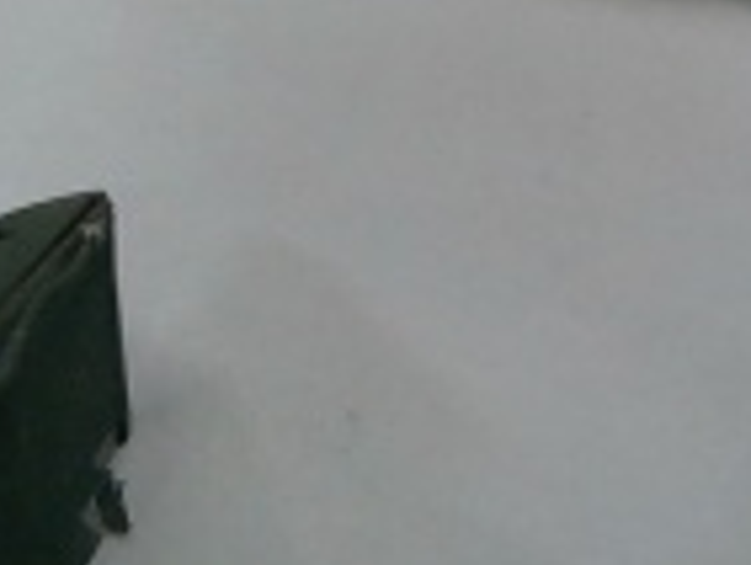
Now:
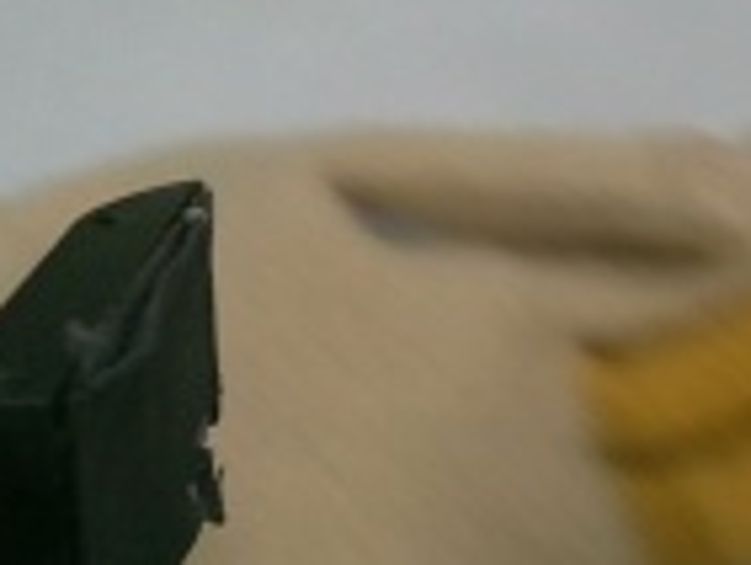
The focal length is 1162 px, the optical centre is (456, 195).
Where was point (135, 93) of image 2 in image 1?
out of view
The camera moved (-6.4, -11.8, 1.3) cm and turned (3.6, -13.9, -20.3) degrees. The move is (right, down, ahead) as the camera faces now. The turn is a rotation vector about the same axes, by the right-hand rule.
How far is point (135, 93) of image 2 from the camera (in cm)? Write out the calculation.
Match in image 1: out of view, so can't triangulate
Depth by eye ≈ 20.2 cm
